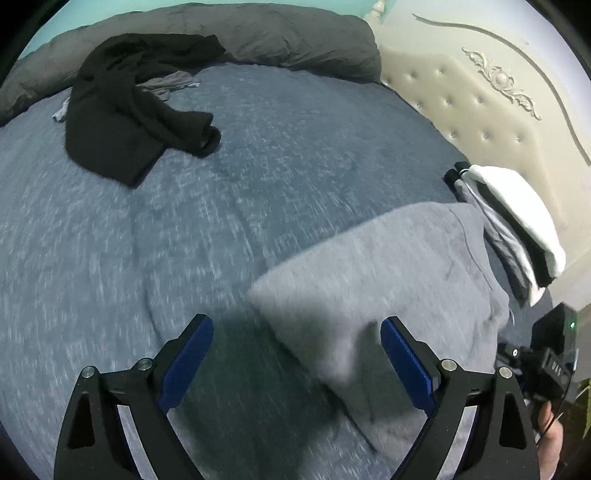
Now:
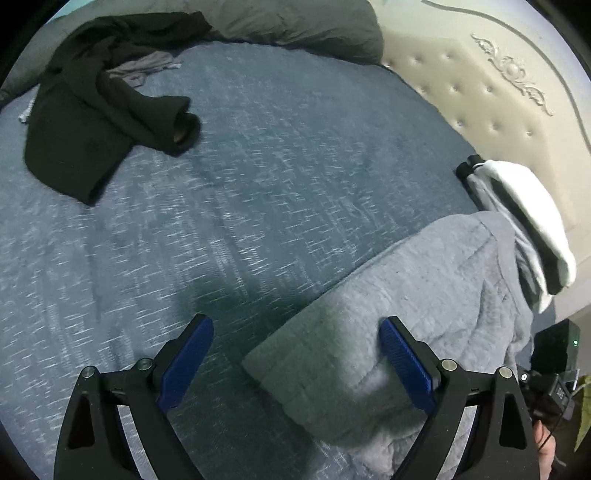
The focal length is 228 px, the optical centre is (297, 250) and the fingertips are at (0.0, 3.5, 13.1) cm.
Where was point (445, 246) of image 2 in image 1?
[414, 225]
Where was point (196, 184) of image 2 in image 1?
[217, 177]
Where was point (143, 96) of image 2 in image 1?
[172, 110]
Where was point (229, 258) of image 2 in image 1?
[241, 228]
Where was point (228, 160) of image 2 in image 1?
[241, 162]
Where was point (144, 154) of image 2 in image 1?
[175, 155]
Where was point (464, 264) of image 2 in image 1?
[431, 241]
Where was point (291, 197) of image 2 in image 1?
[288, 191]
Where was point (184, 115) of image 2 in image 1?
[208, 128]
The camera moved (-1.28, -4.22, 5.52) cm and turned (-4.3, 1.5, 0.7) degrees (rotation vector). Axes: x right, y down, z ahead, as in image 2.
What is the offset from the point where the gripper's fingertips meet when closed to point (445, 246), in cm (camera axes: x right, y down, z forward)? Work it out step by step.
Same point in image 1: (414, 225)
Lens distortion: too large to triangulate
Depth by eye ≈ 14.4 cm
Right of the camera ≈ 11.0 cm
Down from the camera ≈ -0.3 cm
Offset = (right, down, depth) − fingertips = (11.0, -0.3, 14.4) − (0.0, 3.5, 13.1) = (11.0, -3.8, 1.3) cm
Would the fingertips close on that exact spot? no
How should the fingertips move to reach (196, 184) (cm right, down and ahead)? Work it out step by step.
Same point in image 1: (217, 177)
Lens distortion: noticeable, but triangulation still works here
With the camera's turn undone = (217, 177) rotated by (4.3, -1.5, -0.7) degrees = (207, 158)
Disparity in y = 158 − 184 = -26 px
Pixels from centre = 158 − 250 = -92 px
Depth = (focal length × move down − pixels from centre × move ahead) ÷ disparity = (228 × (-4.22) − (-92) × 5.52) ÷ (-26) = (-962.16 − (-507.84)) ÷ (-26) = -454.32 ÷ (-26) = 17.5 cm
Right of the camera ≈ -8.6 cm
Down from the camera ≈ -5.7 cm
Offset = (right, down, depth) − fingertips = (-8.6, -5.7, 17.5) − (0.0, 3.5, 13.1) = (-8.6, -9.2, 4.4) cm
Would the fingertips close on that exact spot? no
